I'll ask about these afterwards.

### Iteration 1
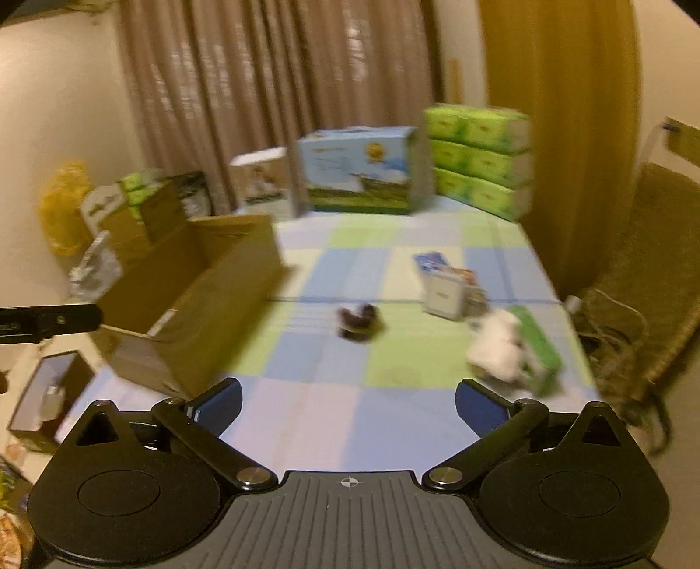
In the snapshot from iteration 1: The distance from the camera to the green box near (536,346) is 0.34 m.

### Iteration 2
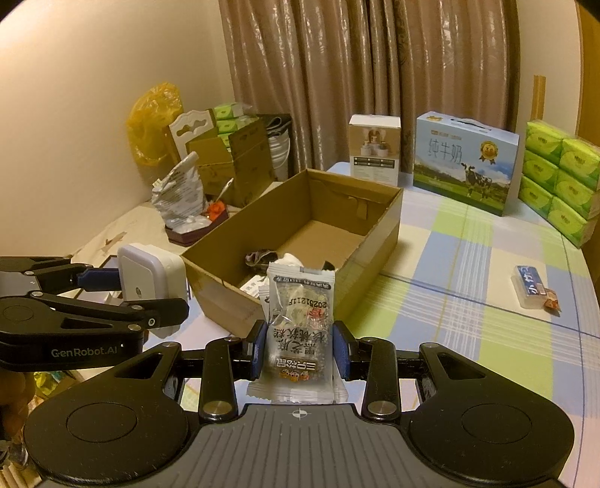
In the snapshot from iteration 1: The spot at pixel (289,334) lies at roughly 0.51 m from the camera.
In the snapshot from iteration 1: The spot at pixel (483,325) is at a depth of 0.41 m.
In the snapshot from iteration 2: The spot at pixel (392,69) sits 1.20 m from the camera.
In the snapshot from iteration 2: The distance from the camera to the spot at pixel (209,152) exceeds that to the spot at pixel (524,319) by 0.84 m.
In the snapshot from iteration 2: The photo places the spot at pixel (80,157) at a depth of 1.11 m.
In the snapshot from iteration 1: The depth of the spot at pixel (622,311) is 0.70 m.
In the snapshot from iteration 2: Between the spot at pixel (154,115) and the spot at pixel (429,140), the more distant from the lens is the spot at pixel (154,115).
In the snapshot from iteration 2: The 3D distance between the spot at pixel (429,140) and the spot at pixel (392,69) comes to 0.93 m.
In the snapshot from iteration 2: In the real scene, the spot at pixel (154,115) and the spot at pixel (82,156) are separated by 0.47 m, point to point.
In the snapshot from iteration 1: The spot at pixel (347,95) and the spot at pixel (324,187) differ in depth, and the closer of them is the spot at pixel (324,187).
